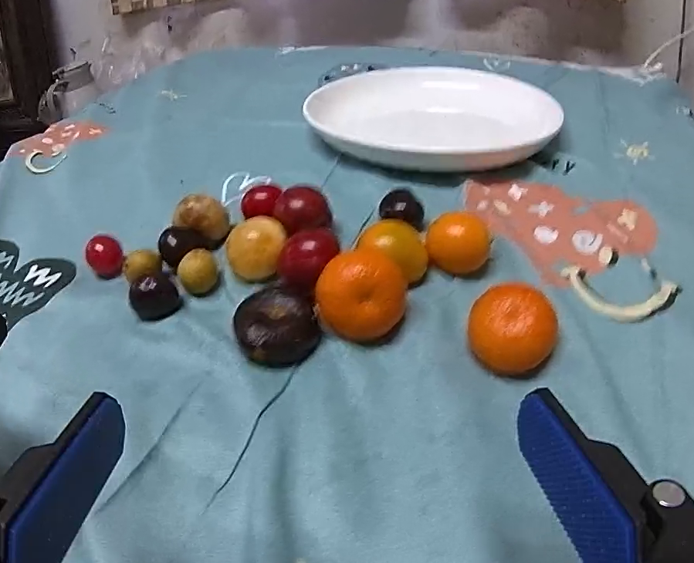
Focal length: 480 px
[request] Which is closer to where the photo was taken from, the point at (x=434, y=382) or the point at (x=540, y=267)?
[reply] point at (x=434, y=382)
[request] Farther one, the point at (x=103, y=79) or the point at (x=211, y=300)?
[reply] point at (x=103, y=79)
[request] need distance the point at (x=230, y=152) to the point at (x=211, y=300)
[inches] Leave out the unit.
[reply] 8.6
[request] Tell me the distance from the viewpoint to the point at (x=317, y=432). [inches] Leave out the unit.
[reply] 7.8
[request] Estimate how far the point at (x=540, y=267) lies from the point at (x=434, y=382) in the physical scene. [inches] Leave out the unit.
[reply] 4.3
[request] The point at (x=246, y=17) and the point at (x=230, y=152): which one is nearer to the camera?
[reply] point at (x=230, y=152)
